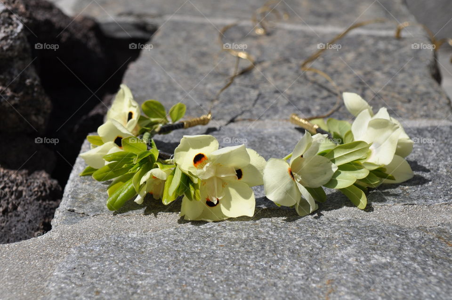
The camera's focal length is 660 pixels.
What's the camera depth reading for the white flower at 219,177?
17.0 inches
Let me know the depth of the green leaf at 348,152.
17.5 inches
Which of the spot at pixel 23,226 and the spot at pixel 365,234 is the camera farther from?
The spot at pixel 23,226
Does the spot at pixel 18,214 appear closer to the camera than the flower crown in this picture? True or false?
False
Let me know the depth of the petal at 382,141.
17.9 inches
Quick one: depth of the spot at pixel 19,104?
21.2 inches
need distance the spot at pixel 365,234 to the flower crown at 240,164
3.6 inches
